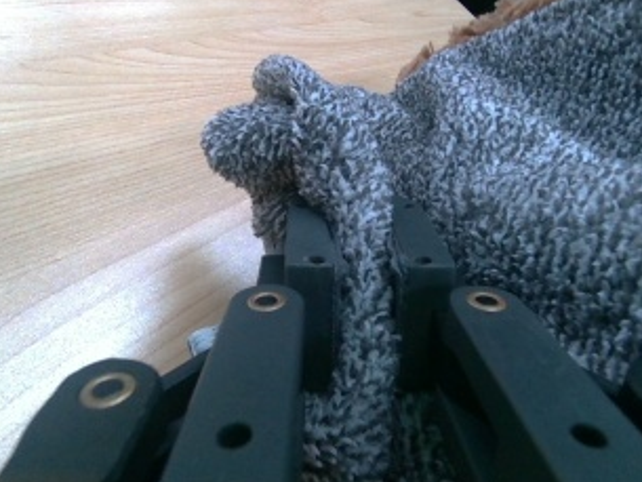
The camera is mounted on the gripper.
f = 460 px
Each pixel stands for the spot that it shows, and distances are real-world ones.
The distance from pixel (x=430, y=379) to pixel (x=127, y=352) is 11 centimeters.
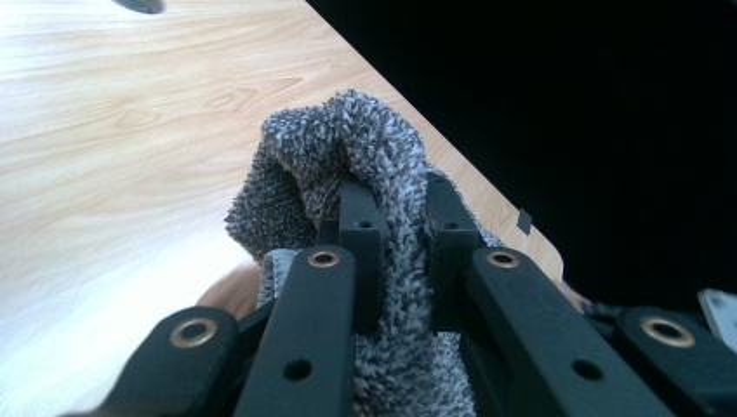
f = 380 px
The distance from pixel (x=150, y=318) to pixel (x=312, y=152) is 15 centimeters.
